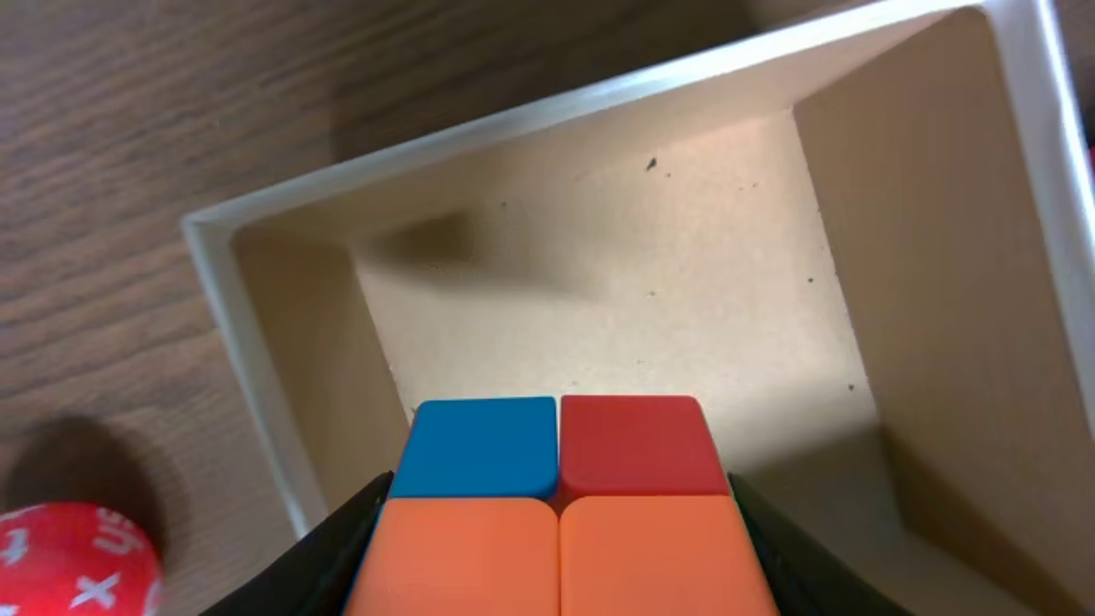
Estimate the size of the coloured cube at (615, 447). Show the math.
True size ≈ 2.3 cm
Endpoints: (562, 447), (714, 447)
Size in the image = 714 - 562 = 152 px
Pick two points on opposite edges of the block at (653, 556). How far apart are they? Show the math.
True size ≈ 2.4 cm
Endpoints: (562, 556), (755, 556)
Size in the image = 755 - 562 = 193 px
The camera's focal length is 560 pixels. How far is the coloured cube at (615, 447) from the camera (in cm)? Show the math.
Distance from the camera = focal length · true size / size in the image = 560 · 2.3 / 152 = 8.5 cm
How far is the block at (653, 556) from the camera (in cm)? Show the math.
Distance from the camera = focal length · true size / size in the image = 560 · 2.4 / 193 = 7.0 cm
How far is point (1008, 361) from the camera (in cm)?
15.0
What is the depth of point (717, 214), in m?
0.218
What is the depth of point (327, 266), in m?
0.181
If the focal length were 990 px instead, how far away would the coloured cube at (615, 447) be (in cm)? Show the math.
Distance from the camera = focal length · true size / size in the image = 990 · 2.3 / 152 = 15.0 cm
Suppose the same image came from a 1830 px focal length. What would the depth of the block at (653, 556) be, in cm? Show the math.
Distance from the camera = focal length · true size / size in the image = 1830 · 2.4 / 193 = 22.8 cm
